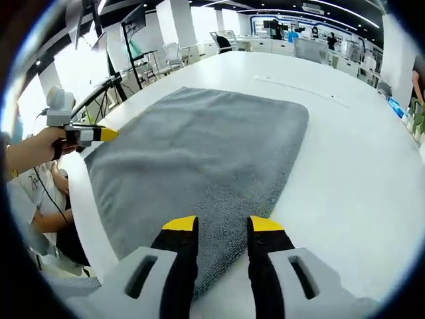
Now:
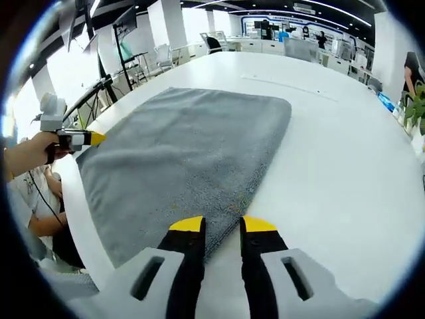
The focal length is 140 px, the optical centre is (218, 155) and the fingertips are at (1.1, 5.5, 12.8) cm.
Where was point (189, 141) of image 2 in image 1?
[206, 146]
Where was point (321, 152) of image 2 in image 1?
[337, 160]
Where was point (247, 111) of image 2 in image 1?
[264, 116]
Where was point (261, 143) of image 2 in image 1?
[281, 151]
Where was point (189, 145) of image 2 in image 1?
[206, 150]
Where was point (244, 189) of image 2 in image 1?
[266, 199]
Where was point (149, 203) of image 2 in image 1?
[164, 209]
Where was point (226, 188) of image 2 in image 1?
[247, 197]
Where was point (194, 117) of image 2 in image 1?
[211, 120]
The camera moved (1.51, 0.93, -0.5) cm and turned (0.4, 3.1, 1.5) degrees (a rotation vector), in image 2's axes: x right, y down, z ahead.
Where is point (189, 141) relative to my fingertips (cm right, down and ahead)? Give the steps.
Match in image 1: (206, 146)
Lens distortion: small
Without the rotation = (206, 146) rotated by (-0.4, -3.1, -1.5) degrees = (198, 147)
Parallax in x = 198 - 189 = 9 px, too small to triangulate
Estimated depth ≈ 20.7 cm
Right of the camera = (x - centre x) · depth / focal length = (189 - 218) · 20.7 / 140 = -4.3 cm
Down from the camera = (y - centre y) · depth / focal length = (141 - 155) · 20.7 / 140 = -2.1 cm
Offset = (right, down, depth) - fingertips = (-4.3, -2.1, 20.7) - (1.1, 5.5, 12.8) = (-5.4, -7.6, 7.9) cm
Between the fingers? no
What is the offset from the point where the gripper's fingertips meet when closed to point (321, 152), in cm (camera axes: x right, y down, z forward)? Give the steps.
Match in image 1: (337, 160)
Lens distortion: too large to triangulate
Estimated depth ≈ 16.6 cm
Right of the camera ≈ 15.1 cm
Down from the camera ≈ -0.4 cm
Offset = (right, down, depth) - fingertips = (15.1, -0.4, 16.6) - (1.1, 5.5, 12.8) = (14.0, -5.9, 3.8) cm
Between the fingers? no
